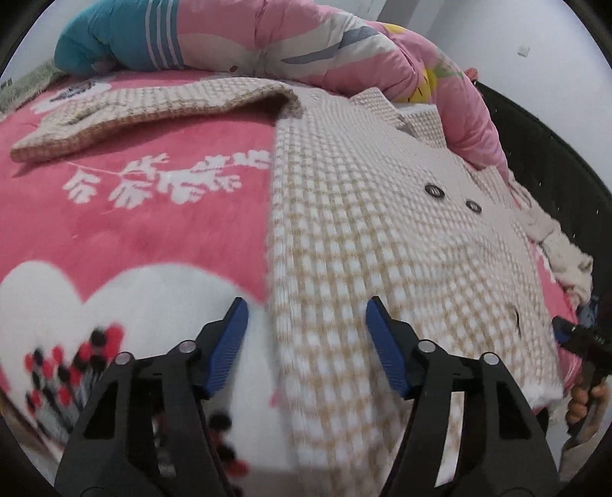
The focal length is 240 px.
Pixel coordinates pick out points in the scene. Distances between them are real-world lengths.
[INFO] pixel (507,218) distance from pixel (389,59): 441 mm.
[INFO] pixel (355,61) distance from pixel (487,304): 547 mm.
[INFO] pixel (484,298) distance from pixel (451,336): 48 mm.
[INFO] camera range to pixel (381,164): 242 mm.
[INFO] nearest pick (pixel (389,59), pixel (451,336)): Pixel (451,336).
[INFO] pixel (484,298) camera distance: 132 mm.
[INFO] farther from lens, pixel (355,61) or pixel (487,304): Pixel (355,61).
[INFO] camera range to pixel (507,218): 345 mm.
